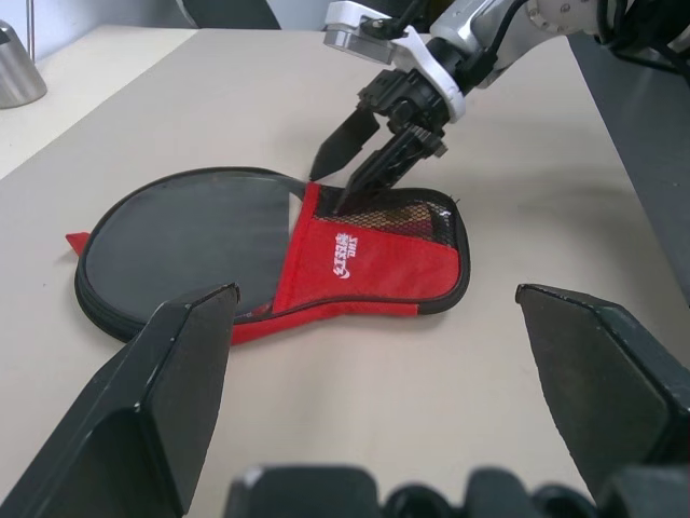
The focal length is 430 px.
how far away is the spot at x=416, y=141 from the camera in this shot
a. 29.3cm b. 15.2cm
a. 29.3cm

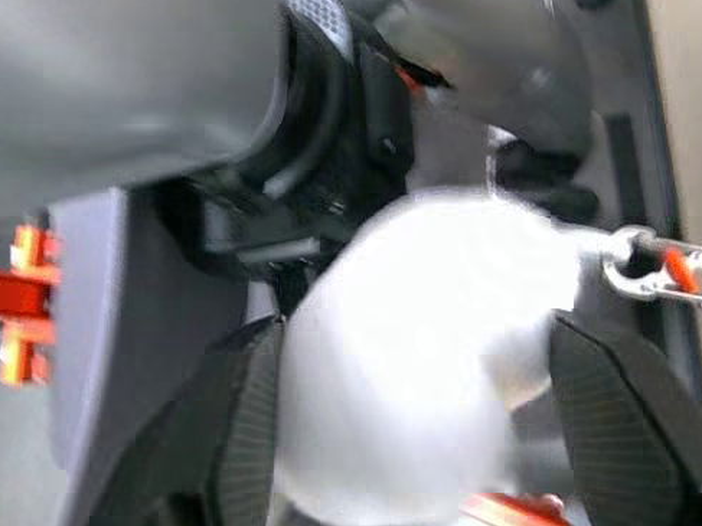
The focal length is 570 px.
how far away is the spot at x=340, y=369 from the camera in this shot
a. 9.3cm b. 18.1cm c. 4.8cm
a. 9.3cm

